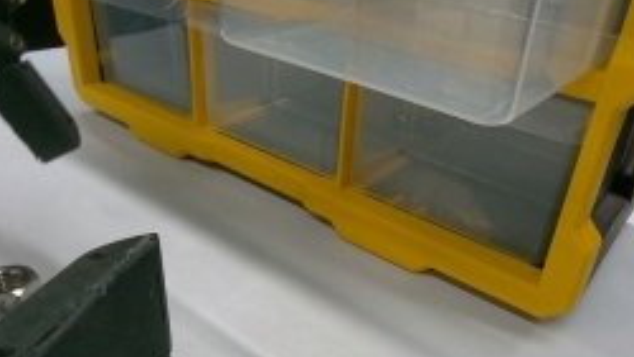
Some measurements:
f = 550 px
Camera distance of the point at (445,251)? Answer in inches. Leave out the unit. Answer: 10.2
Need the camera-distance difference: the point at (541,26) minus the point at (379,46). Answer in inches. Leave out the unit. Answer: -0.9
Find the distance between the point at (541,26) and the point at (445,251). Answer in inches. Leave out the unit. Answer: 5.5
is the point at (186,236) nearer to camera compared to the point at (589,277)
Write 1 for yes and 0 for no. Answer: 0
